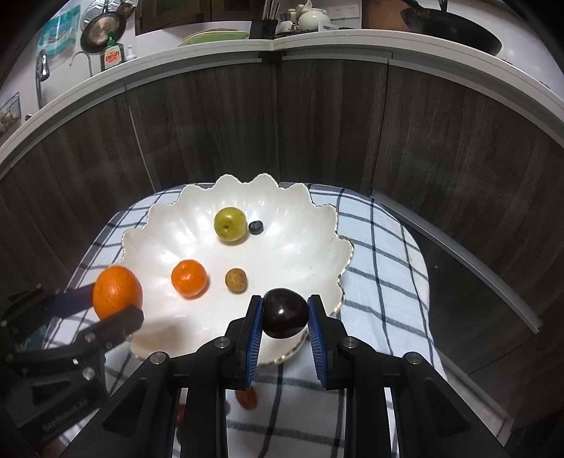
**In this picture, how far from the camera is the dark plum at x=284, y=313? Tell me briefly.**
From the lens, the dark plum at x=284, y=313 is about 4.1 inches away.

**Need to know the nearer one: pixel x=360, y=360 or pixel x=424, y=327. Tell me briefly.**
Comparing pixel x=360, y=360 and pixel x=424, y=327, the smaller distance from the camera belongs to pixel x=360, y=360.

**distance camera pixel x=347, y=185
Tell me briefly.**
Measured from the camera, pixel x=347, y=185 is 22.1 inches away.

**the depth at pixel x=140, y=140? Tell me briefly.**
The distance from the camera to pixel x=140, y=140 is 16.8 inches.

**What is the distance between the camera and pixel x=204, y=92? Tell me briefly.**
The depth of pixel x=204, y=92 is 18.0 inches.

